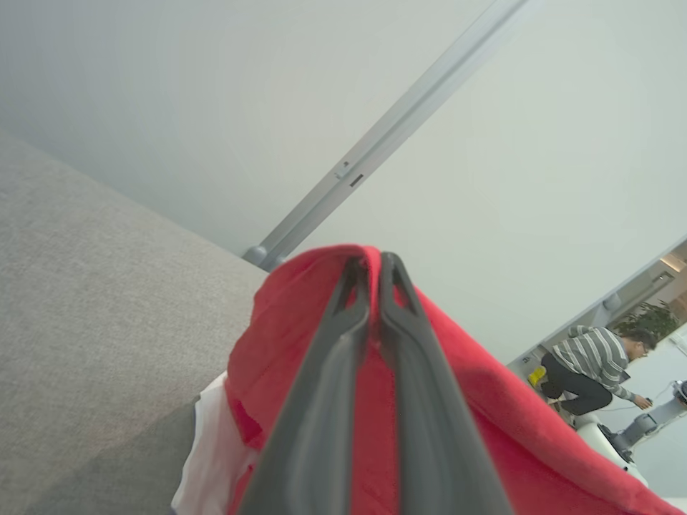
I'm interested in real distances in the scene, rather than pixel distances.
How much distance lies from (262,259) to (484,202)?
0.528 metres

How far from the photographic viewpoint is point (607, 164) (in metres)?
0.816

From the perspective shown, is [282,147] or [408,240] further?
[408,240]

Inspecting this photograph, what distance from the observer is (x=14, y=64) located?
0.494m

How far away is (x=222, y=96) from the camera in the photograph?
57.5 cm

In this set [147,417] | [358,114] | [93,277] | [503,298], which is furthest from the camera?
[503,298]

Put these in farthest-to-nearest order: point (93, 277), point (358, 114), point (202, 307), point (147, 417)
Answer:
point (358, 114)
point (202, 307)
point (93, 277)
point (147, 417)

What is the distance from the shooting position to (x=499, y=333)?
3.711ft

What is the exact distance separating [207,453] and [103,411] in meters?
0.069

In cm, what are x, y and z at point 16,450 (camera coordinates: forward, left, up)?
(17.3, 16.1, -9.5)

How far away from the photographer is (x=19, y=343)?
20.4 cm

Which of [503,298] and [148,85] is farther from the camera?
[503,298]

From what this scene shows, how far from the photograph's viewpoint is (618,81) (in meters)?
0.695

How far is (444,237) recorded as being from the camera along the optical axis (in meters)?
0.854

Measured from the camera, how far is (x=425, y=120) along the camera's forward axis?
67.2cm

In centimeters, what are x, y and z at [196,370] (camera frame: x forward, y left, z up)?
(28.0, 11.4, -8.8)

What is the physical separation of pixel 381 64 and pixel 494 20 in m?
0.219

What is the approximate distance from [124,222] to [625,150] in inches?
40.77

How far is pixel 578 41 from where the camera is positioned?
2.078ft

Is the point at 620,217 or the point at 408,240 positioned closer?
the point at 408,240

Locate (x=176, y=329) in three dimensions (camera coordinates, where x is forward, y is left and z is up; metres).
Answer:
(0.294, 0.137, -0.059)

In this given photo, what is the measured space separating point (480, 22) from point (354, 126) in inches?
11.16

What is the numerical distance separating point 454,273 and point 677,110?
0.660 meters
